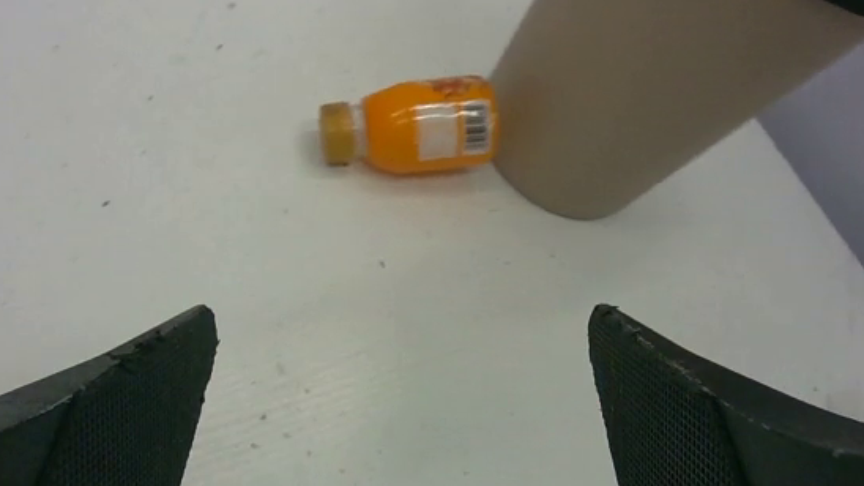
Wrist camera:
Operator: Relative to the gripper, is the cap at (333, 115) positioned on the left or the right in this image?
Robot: left
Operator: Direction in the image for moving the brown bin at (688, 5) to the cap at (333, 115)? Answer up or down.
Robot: down
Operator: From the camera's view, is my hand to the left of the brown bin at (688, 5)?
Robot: yes
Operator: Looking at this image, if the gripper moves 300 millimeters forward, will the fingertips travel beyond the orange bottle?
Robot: yes
